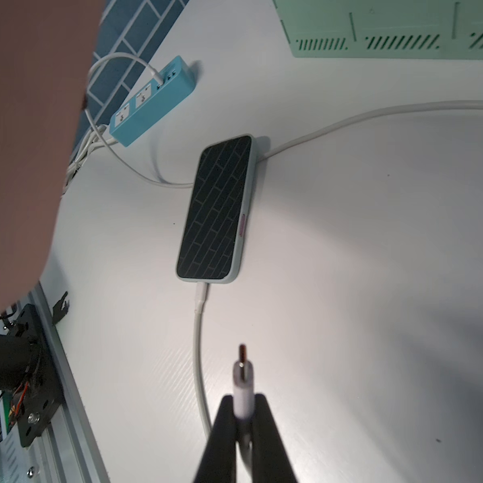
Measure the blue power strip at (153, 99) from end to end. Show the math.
Real span ≈ 15.9 cm
Endpoints: (113, 136), (189, 69)
Span in pixels = √((189 - 113)² + (136 - 69)²) = 101 px
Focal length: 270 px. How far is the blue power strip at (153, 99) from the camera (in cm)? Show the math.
Distance from the camera = focal length · real span / span in pixels = 270 · 15.9 / 101 = 42.5 cm
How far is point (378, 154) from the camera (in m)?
0.218
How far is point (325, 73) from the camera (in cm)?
28.1
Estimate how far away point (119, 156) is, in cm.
46.6
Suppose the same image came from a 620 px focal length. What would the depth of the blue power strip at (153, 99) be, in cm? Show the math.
Distance from the camera = focal length · real span / span in pixels = 620 · 15.9 / 101 = 97.6 cm
